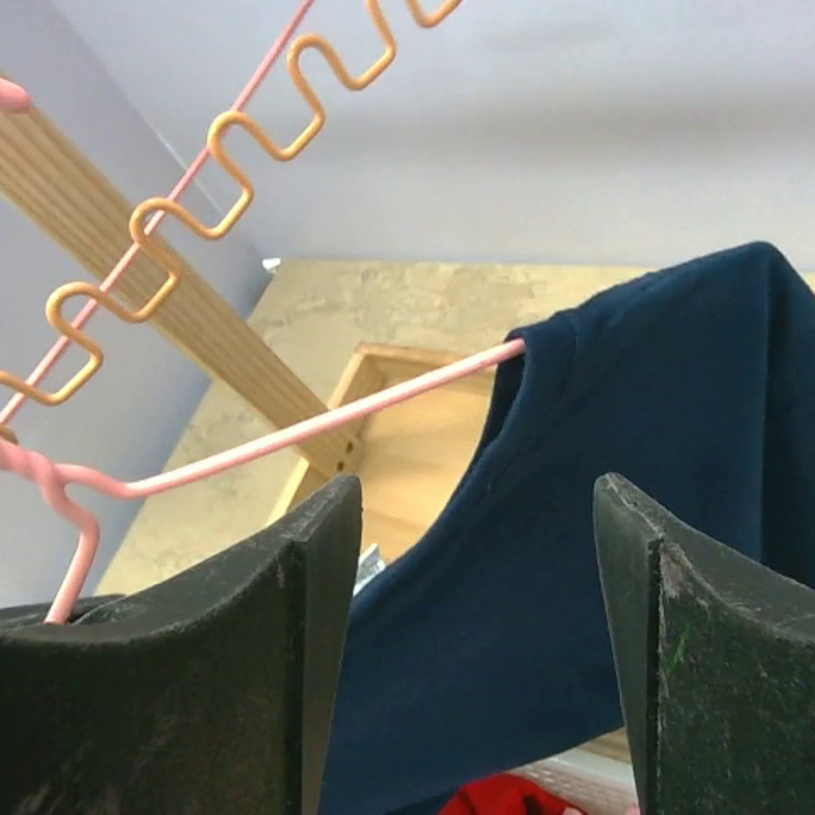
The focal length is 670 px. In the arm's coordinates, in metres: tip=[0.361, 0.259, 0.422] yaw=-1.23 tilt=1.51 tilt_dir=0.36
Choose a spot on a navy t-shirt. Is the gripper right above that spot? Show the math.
Navy t-shirt: at (695, 381)
Going straight down, the gripper lands at: (668, 752)
Offset right in the image: about 0.055 m
Offset up in the image: about 0.064 m
Image right, in the arm's axes = (cos(yaw), sin(yaw)) = (cos(-1.23), sin(-1.23)) = (0.334, -0.942)
Image up, in the arm's axes = (-sin(yaw), cos(yaw)) = (0.942, 0.334)
Move = offset right * image right + offset up * image up = 0.055 * (0.334, -0.942) + 0.064 * (0.942, 0.334) = (0.079, -0.030) m
Goal = tip + move = (0.361, 0.259) + (0.079, -0.030) = (0.440, 0.229) m
Distance to move = sqrt(0.079^2 + (-0.030)^2) = 0.085 m
Lined up (within 0.02 m)? 0.085 >= 0.02, so no
